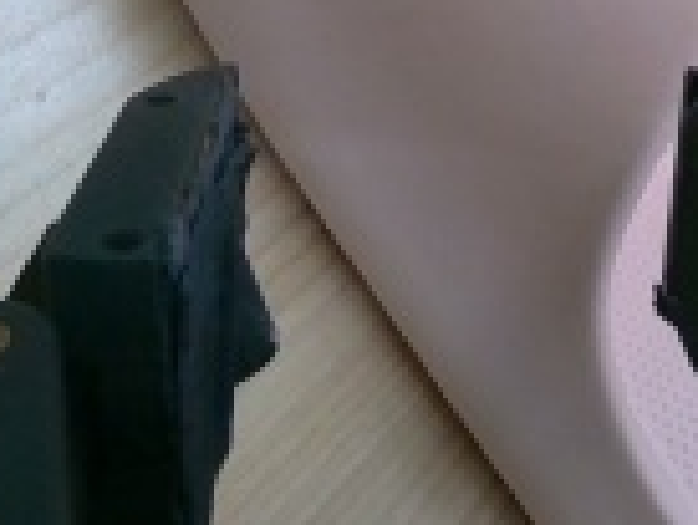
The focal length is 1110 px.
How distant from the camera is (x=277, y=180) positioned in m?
0.173

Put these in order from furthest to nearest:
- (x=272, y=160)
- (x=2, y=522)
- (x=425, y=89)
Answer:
(x=272, y=160) > (x=425, y=89) > (x=2, y=522)

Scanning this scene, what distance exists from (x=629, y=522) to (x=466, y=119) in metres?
0.063

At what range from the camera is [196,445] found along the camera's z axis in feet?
0.274

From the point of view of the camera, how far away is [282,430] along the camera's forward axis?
0.165m

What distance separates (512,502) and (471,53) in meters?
0.076

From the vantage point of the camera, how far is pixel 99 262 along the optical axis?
2.95 inches

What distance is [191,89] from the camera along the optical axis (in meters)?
0.103

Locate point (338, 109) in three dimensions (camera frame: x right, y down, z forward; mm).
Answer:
(-1, -22, 155)

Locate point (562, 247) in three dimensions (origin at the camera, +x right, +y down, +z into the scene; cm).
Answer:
(2.8, -0.2, 14.5)

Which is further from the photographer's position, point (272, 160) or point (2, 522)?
point (272, 160)

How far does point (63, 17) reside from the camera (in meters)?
0.162

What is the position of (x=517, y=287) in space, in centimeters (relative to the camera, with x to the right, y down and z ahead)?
(2.3, 0.3, 15.2)

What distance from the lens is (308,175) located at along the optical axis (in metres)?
0.163

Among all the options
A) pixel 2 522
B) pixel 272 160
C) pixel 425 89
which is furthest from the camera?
pixel 272 160

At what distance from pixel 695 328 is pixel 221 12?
0.087 metres

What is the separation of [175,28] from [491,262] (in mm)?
61

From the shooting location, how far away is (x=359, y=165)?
6.18 inches

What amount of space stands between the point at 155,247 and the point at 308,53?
82mm

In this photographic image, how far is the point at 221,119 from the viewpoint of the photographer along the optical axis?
9.7cm

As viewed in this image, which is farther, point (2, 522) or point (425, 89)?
point (425, 89)

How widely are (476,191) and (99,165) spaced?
2.81 inches
